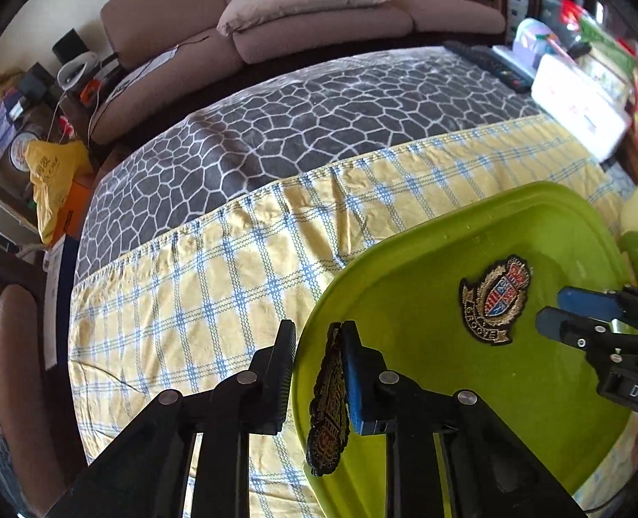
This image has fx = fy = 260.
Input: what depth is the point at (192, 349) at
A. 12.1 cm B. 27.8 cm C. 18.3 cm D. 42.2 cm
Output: C
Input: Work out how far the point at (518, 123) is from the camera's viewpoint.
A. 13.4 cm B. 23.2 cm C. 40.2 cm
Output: B
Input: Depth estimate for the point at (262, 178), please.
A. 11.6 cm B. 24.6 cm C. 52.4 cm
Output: B
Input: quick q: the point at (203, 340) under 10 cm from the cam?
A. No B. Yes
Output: A
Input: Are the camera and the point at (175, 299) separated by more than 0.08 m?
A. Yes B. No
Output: A
